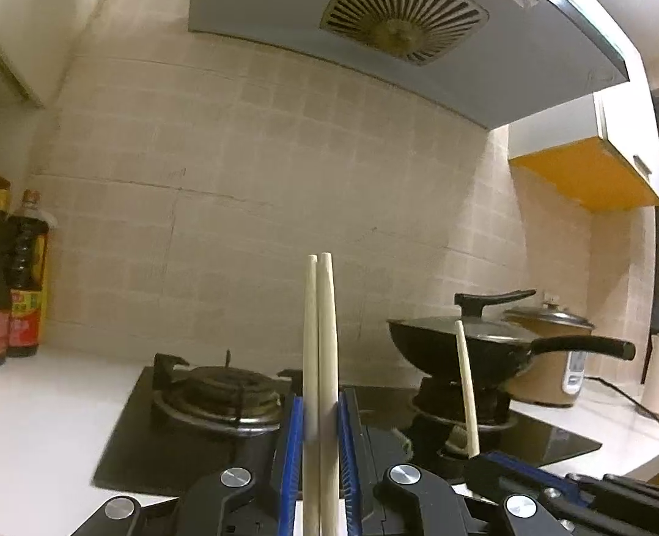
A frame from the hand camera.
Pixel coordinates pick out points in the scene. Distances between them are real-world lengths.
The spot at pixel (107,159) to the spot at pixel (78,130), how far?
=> 0.109 m.
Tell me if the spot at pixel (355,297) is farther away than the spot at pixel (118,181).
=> Yes.
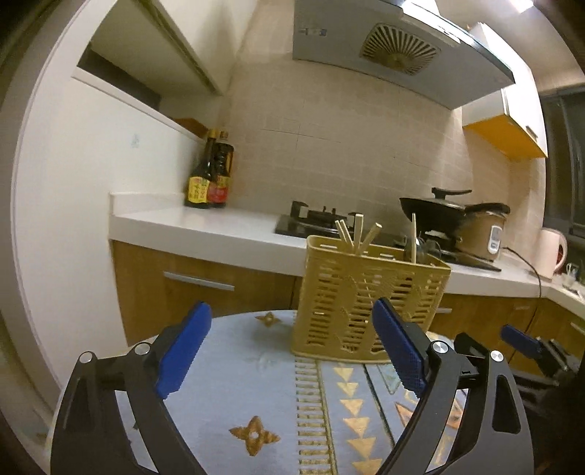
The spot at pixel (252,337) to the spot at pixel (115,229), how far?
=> 0.346 m.
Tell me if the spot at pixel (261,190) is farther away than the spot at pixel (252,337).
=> Yes.
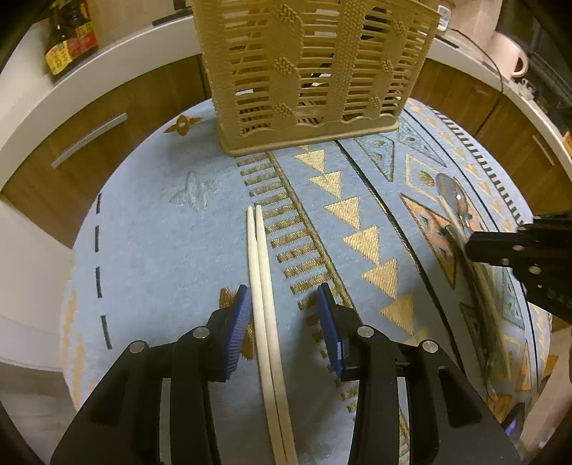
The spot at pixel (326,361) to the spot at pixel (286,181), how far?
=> 0.127 m.
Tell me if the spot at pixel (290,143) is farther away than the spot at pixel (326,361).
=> Yes.
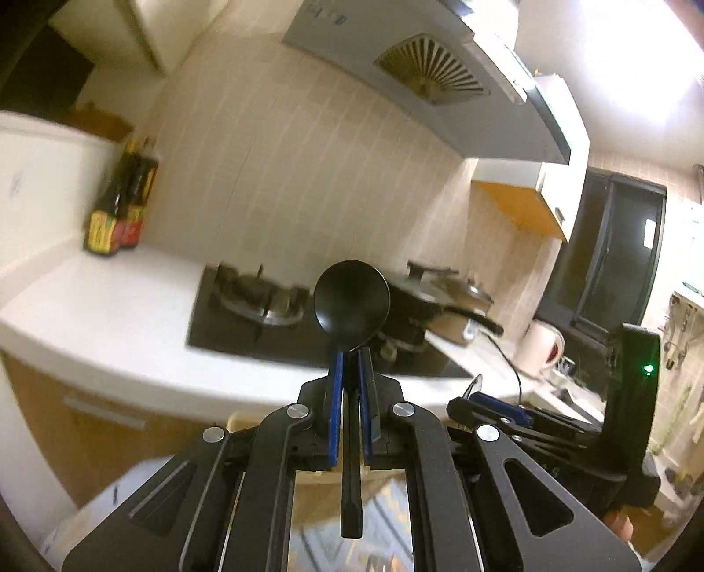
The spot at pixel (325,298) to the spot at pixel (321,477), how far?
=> 0.178 m.
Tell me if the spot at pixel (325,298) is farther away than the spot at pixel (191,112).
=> No.
